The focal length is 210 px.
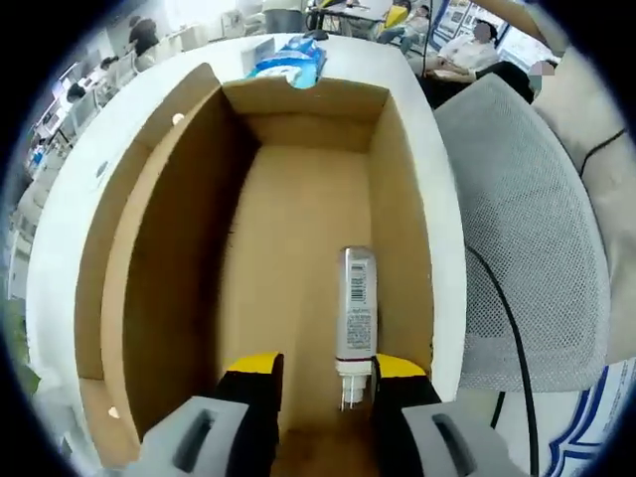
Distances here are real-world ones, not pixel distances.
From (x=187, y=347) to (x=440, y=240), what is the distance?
0.248m

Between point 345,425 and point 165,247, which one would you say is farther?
point 345,425

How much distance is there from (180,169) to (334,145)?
15.7 cm

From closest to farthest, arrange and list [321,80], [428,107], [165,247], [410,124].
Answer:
[165,247] < [321,80] < [410,124] < [428,107]

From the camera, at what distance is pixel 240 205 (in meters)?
0.180

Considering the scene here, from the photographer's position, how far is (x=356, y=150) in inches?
8.22

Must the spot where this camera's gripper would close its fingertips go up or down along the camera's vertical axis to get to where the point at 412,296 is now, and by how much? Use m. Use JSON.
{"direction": "up", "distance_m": 0.031}

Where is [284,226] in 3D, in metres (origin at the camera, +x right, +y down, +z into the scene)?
(-0.038, -0.029, 0.179)

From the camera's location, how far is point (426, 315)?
0.088 m

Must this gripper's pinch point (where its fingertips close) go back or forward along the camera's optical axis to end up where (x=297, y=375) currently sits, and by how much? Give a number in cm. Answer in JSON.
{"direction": "forward", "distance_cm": 2.2}

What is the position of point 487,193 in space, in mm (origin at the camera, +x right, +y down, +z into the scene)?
(219, -92, 215)

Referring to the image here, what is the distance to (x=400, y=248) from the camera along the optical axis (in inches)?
4.83

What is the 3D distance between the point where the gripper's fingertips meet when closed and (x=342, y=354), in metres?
0.018

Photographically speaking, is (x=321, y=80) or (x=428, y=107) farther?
(x=428, y=107)

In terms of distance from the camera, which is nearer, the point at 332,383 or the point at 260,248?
the point at 332,383

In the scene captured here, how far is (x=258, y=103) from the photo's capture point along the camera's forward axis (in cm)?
14.4

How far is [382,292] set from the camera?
149 mm

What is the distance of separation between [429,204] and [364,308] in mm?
145

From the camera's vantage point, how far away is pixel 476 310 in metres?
0.192

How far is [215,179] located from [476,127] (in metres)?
0.364

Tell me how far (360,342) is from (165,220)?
0.500 ft

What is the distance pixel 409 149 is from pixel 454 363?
7.61 inches

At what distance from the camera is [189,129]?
0.105m

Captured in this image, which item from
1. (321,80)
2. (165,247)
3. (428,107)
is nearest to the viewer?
(165,247)

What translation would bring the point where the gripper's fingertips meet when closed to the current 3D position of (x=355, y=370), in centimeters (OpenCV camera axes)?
(2.1, 2.4, 0.2)

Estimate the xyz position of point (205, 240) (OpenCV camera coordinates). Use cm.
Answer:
(-10.1, -1.6, 15.1)

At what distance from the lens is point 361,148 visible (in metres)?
0.205
